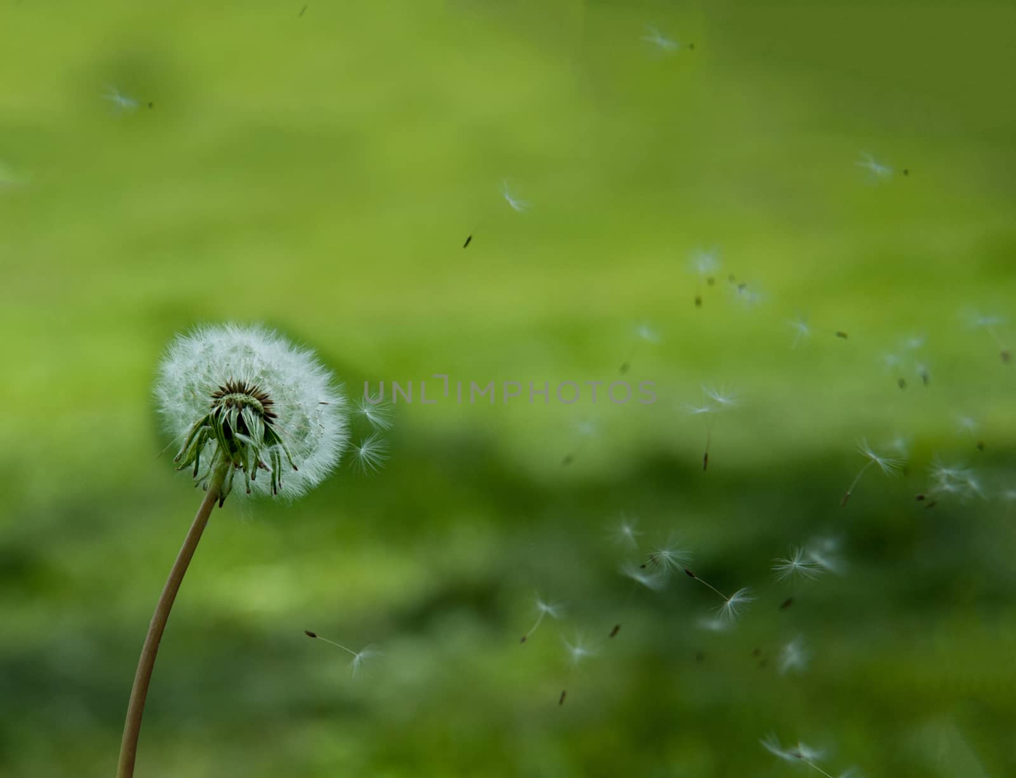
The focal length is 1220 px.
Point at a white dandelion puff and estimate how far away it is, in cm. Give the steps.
Position in the image: (252, 408)
Edges: (165, 357), (338, 461)
Apparent size = sqrt((338 - 165)**2 + (461 - 357)**2) = 202 px
Real size ~ 4.3 cm
Depth = focal length * real size / apparent size = 1220 * 4.3 / 202 = 26.0 cm
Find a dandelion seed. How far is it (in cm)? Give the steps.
Position in the image: (355, 654)
Edges: (304, 630), (366, 660)
Apparent size = sqrt((366 - 304)**2 + (660 - 630)**2) = 69 px
Real size ~ 1.5 cm
Depth = focal length * real size / apparent size = 1220 * 1.5 / 69 = 26.5 cm
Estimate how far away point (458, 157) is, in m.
0.297
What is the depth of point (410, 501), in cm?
28.1
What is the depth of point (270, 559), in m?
0.277
